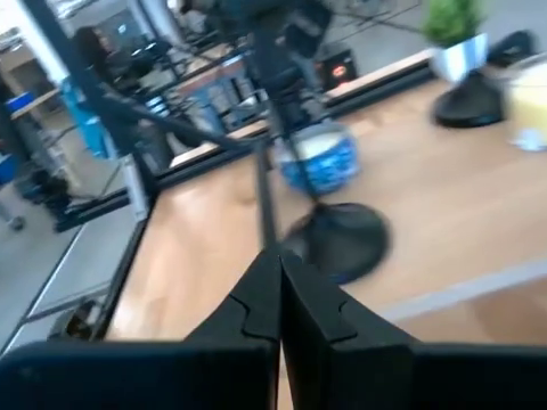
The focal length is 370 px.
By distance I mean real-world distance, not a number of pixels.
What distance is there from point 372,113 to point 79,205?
714 mm

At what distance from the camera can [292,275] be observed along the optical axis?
87 mm

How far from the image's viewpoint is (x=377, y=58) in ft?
12.36

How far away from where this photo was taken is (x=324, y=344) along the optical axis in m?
0.06

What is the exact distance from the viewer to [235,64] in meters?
1.92

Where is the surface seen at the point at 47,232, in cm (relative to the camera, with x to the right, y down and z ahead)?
(-221.1, 27.4, 344.4)

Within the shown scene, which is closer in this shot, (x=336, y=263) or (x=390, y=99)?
(x=336, y=263)

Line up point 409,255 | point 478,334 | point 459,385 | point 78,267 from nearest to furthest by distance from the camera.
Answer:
1. point 459,385
2. point 478,334
3. point 409,255
4. point 78,267

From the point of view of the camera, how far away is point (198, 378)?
34 millimetres

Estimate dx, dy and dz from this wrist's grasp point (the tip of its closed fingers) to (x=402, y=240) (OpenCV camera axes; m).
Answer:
(0.072, 0.003, 0.109)

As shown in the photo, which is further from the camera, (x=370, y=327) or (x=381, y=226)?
(x=381, y=226)

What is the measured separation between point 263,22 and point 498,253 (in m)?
0.30

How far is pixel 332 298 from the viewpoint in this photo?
7.4cm

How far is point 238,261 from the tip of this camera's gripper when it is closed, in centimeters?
40.9

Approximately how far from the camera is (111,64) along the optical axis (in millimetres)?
2166

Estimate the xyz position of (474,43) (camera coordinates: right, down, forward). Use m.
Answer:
(0.348, -0.280, 0.664)

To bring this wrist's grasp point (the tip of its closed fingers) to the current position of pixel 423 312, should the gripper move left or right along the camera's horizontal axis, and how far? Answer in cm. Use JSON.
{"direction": "right", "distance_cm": 7.1}

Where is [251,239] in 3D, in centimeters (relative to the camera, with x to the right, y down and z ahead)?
(-3.3, 5.1, 54.1)

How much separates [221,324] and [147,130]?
32.10 inches

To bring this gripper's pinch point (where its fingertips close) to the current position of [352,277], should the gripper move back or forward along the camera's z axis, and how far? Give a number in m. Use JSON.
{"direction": "forward", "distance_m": 0.096}

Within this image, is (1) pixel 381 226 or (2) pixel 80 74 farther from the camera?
(2) pixel 80 74

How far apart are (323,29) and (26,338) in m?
2.47

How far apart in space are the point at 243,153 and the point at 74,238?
2859 mm

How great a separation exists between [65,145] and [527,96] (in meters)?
5.61

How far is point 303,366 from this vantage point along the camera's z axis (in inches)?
3.00

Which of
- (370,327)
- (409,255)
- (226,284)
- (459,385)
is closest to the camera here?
(459,385)

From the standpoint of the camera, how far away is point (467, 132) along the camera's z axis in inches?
11.24
